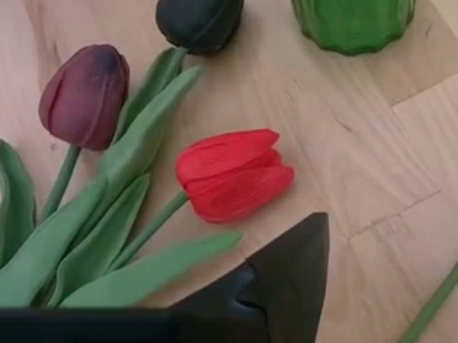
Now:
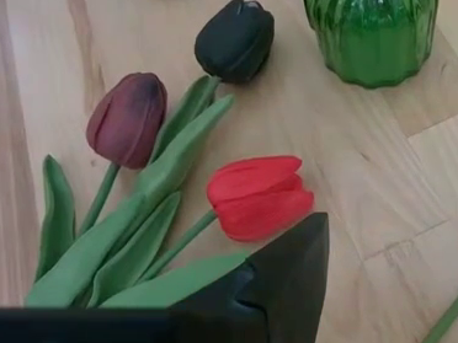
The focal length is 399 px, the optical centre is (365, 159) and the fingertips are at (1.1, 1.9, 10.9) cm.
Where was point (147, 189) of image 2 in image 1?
[111, 171]
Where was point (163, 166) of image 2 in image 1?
[127, 146]
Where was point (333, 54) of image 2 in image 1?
[308, 19]
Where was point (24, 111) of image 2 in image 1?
out of view
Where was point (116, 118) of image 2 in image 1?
[70, 95]
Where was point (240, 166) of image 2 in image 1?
[212, 142]
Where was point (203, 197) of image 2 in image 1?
[173, 177]
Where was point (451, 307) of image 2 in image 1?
[444, 283]
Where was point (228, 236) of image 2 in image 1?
[201, 218]
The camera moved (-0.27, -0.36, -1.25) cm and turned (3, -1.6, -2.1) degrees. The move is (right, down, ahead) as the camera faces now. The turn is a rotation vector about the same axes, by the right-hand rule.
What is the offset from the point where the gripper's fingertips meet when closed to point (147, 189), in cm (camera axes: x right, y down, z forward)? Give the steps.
Same point in image 1: (111, 171)
Lens distortion: small
Without the rotation = (111, 171) rotated by (-3, 1.6, 2.1) degrees = (125, 183)
Disparity in x = 125 - 147 = -22 px
Pixels from centre = 125 - 365 = -240 px
Depth = (focal length * move right - pixels from centre * move ahead) / disparity = (399 * (-0.27) - (-240) * (-1.25)) / (-22) = (-107.73 - 300) / (-22) = -407.73 / (-22) = 18.5 cm
Right of the camera = (x - centre x) * depth / focal length = (147 - 365) * 18.5 / 399 = -10.1 cm
Down from the camera = (y - centre y) * depth / focal length = (189 - 159) * 18.5 / 399 = 1.4 cm
From the fingertips = (right, down, depth) - fingertips = (-10.1, 1.4, 18.5) - (1.1, 1.9, 10.9) = (-11.2, -0.5, 7.6) cm
Is that point where the fingertips would close? no
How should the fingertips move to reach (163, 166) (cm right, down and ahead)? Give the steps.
Same point in image 1: (127, 146)
Lens distortion: small
Without the rotation = (127, 146) rotated by (-3, 1.6, 2.1) degrees = (142, 159)
Disparity in x = 142 - 163 = -21 px
Pixels from centre = 142 - 365 = -223 px
Depth = (focal length * move right - pixels from centre * move ahead) / disparity = (399 * (-0.27) - (-223) * (-1.25)) / (-21) = (-107.73 - 278.75) / (-21) = -386.48 / (-21) = 18.4 cm
Right of the camera = (x - centre x) * depth / focal length = (163 - 365) * 18.4 / 399 = -9.3 cm
Down from the camera = (y - centre y) * depth / focal length = (166 - 159) * 18.4 / 399 = 0.3 cm
From the fingertips = (right, down, depth) - fingertips = (-9.3, 0.3, 18.4) - (1.1, 1.9, 10.9) = (-10.4, -1.6, 7.5) cm
Is that point where the fingertips would close? no
